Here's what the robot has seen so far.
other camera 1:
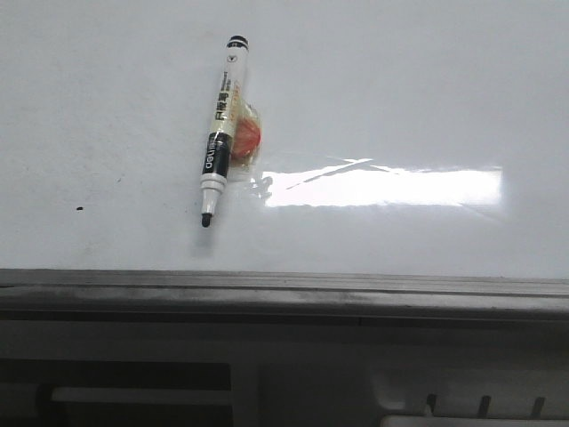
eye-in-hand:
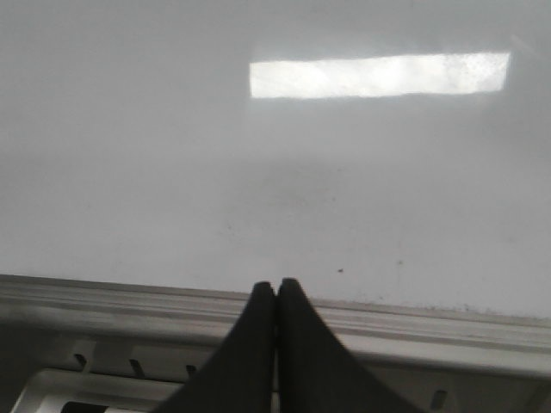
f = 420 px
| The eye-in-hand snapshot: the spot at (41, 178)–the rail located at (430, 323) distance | 19.8 centimeters |
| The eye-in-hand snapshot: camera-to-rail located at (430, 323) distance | 17.7 centimeters |
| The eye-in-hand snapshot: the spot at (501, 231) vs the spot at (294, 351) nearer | the spot at (294, 351) |
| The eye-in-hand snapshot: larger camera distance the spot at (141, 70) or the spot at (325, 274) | the spot at (141, 70) |
